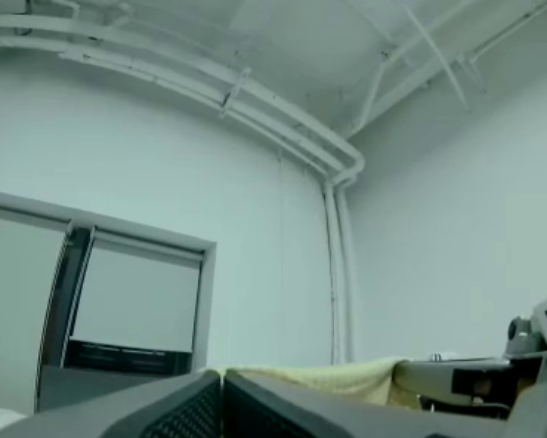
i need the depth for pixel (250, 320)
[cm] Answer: 120.8
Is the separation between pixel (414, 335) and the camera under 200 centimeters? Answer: Yes.
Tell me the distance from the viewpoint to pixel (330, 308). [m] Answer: 1.679
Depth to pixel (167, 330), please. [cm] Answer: 104.9
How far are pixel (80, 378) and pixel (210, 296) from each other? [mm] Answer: 758
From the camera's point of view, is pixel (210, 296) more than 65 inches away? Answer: No.
